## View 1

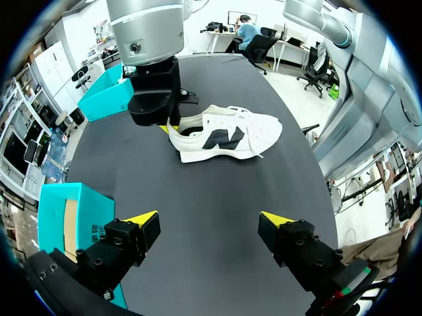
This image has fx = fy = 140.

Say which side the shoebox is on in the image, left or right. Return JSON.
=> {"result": "left"}
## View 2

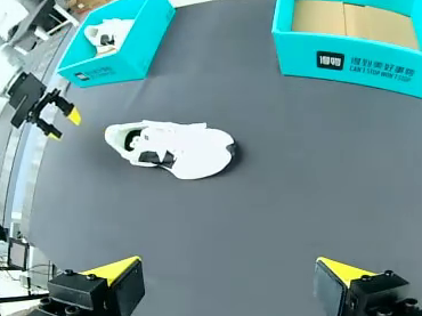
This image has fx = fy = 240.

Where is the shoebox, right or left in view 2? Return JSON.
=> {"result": "right"}
